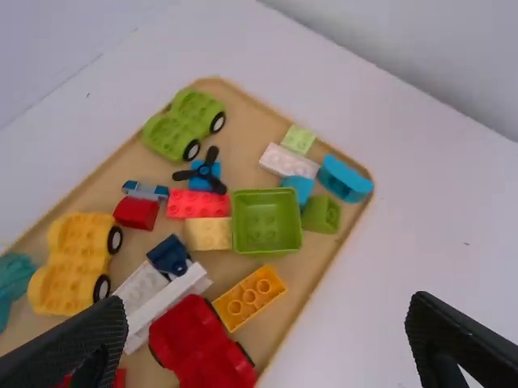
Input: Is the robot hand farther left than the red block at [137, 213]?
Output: No.
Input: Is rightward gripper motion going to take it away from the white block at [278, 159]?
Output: No.
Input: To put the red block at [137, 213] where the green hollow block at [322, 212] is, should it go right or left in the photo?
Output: Right.
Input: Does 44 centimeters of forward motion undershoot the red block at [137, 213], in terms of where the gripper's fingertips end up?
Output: No.
